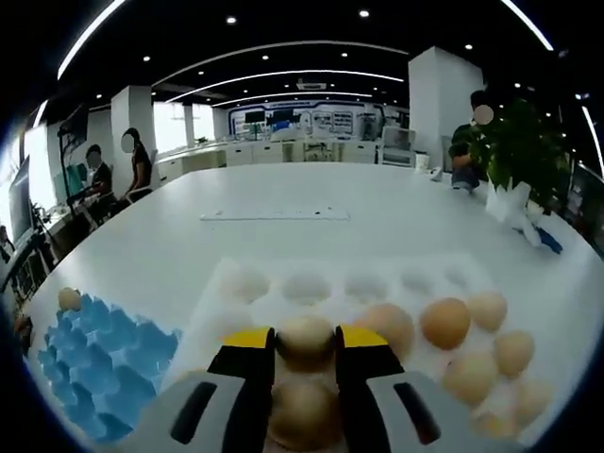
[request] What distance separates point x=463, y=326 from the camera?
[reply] 9.7 cm from the camera.
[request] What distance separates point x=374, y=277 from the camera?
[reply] 17.6 cm from the camera.
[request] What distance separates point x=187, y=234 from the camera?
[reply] 32.5 cm from the camera.
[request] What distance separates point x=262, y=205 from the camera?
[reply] 43.1 cm from the camera.
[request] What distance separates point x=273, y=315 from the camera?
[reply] 14.2 cm from the camera.
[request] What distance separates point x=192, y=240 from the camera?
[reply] 30.8 cm from the camera.
